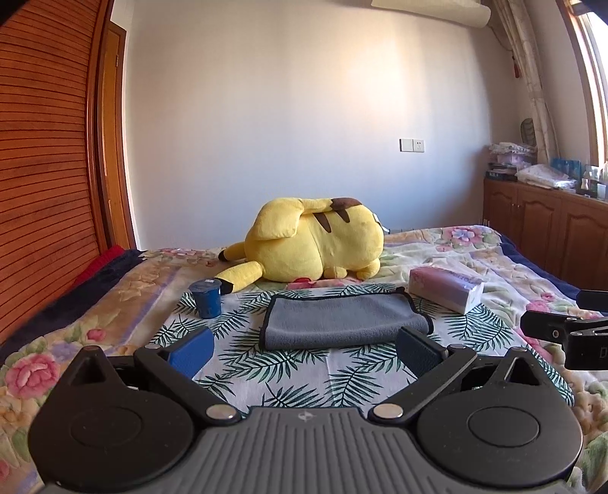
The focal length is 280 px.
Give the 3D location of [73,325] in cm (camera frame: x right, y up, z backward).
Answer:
(-49.8, -13.3, -44.0)

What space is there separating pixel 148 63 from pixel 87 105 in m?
1.211

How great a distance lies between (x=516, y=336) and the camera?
40.6 centimetres

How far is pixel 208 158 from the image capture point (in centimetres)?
162.8

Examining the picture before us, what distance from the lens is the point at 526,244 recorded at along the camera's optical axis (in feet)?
4.314

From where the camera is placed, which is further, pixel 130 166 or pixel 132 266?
pixel 130 166

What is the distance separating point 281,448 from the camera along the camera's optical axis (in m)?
0.048

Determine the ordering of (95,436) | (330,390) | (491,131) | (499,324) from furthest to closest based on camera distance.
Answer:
1. (491,131)
2. (499,324)
3. (330,390)
4. (95,436)

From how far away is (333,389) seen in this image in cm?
35.5

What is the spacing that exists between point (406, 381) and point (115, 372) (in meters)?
0.372

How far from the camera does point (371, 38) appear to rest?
4.523ft

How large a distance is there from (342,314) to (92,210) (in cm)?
83.2

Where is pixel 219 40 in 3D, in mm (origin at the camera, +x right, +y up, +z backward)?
(-563, 1449, -1350)

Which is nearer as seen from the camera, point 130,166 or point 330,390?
point 330,390

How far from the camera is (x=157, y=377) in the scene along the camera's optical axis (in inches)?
2.83

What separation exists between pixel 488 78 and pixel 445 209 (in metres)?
1.121

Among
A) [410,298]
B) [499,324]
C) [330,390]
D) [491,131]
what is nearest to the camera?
[330,390]

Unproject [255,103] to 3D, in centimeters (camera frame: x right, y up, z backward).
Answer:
(-31.5, 98.6, -152.5)

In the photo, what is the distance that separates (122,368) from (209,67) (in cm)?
194.1

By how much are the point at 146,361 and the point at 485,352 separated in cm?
48.0

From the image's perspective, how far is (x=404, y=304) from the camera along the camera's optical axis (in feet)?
1.800

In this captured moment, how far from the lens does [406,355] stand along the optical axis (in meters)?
0.122
